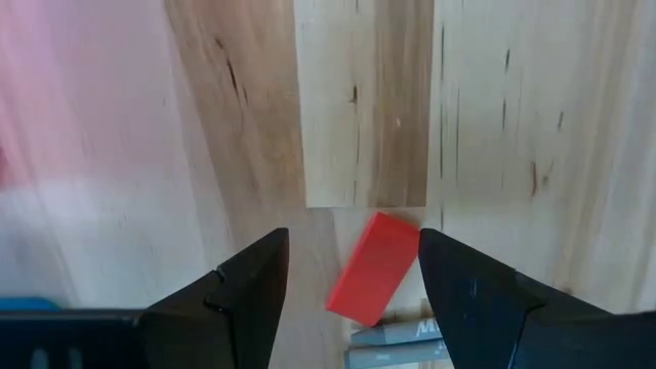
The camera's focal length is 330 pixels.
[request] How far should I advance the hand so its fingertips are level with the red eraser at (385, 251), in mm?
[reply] 12 mm
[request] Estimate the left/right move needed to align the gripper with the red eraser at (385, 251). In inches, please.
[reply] right: 0.4 in
